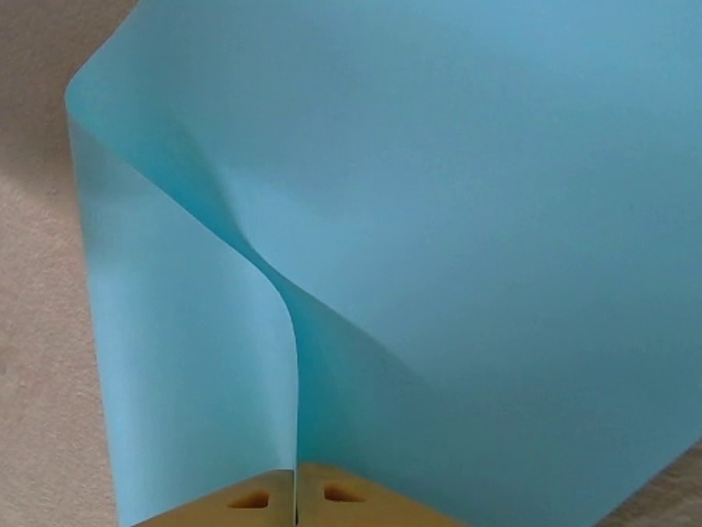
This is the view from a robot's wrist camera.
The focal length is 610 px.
How far is the surface at x=408, y=129 from me, looking through this camera? 3.3 in.
Would you say the surface at x=170, y=355 or the surface at x=691, y=336 is farther from the camera? The surface at x=170, y=355.
Estimate, in the real 3D scene, the distance from the surface at x=327, y=229 to the surface at x=691, y=336. 1.9 in.
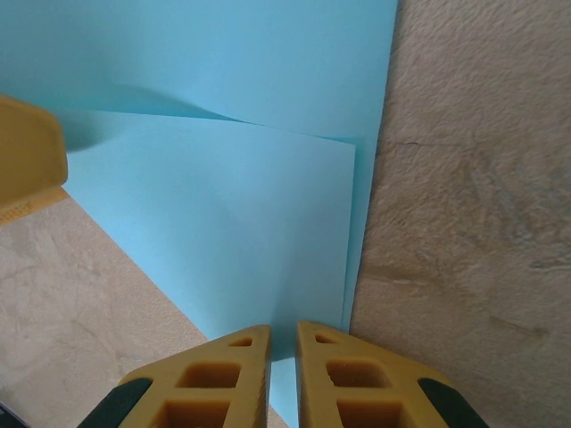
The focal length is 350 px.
How far is the surface at x=115, y=339 from me, looking through this camera? 5.9 in.
Estimate, in the real 3D scene, the distance from the surface at x=186, y=22 to the surface at x=380, y=260. 2.6 in.
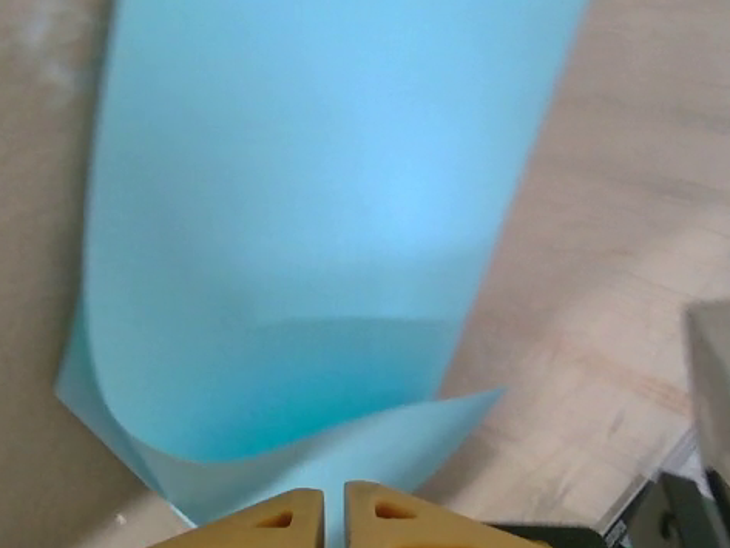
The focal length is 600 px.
How far is the surface at x=57, y=462 from me, looking through this camera? 3.1 in.
Estimate, in the real 3D scene, the distance from the surface at x=420, y=165 to the surface at x=726, y=334. 2.4 in.
